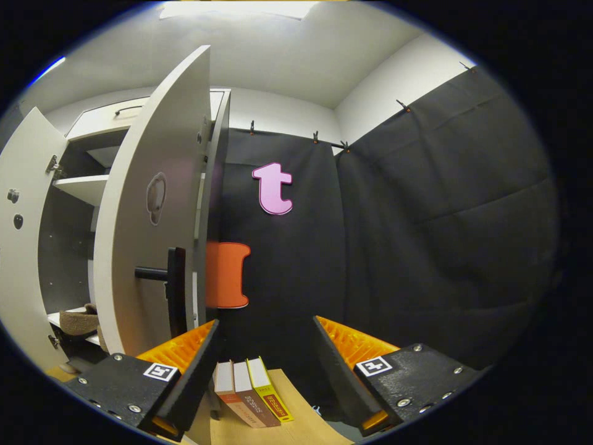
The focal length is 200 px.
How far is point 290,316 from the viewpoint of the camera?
2.493 ft

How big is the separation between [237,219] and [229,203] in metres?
0.087

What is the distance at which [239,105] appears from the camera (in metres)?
1.336

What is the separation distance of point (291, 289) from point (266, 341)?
11.74 inches

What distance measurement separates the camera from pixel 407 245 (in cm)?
65.4

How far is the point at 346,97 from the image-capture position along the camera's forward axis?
5.029 ft

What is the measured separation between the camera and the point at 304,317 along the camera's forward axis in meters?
0.770

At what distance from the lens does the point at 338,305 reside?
81.4 cm

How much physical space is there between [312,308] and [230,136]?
39.66 inches

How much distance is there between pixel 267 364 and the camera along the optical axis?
2.246 feet

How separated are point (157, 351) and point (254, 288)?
0.726 m

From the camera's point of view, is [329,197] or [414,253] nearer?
[414,253]

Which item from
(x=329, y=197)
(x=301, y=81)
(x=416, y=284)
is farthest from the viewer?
(x=301, y=81)

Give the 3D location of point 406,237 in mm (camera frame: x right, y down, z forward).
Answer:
(419, 60, 664)

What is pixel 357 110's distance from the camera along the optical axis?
139.5 cm

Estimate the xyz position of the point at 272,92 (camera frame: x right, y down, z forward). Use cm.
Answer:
(-16.1, -145.4, 153.7)

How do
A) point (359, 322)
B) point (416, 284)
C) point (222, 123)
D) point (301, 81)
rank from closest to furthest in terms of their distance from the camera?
point (222, 123)
point (416, 284)
point (359, 322)
point (301, 81)

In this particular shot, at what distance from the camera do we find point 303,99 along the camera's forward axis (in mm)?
1655

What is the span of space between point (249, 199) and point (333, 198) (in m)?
0.402

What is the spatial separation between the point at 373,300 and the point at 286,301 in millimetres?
370

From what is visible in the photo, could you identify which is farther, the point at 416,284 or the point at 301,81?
the point at 301,81

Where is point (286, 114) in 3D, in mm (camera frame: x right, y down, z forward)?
(-39, -1040, 1451)

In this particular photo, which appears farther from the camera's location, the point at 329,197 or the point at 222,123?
the point at 329,197
